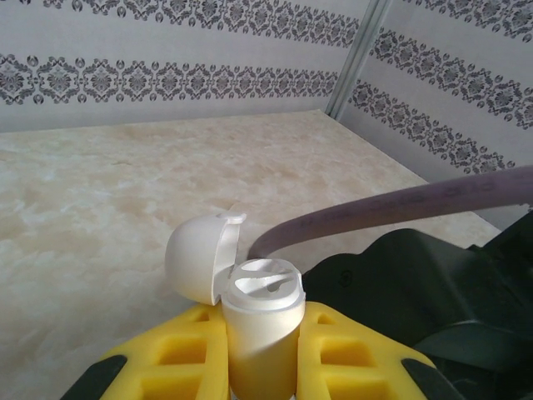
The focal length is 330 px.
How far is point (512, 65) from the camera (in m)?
0.640
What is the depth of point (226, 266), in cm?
8.8
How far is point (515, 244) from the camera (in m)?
0.146
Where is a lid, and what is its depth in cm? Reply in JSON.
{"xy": [201, 253], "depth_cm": 7.7}
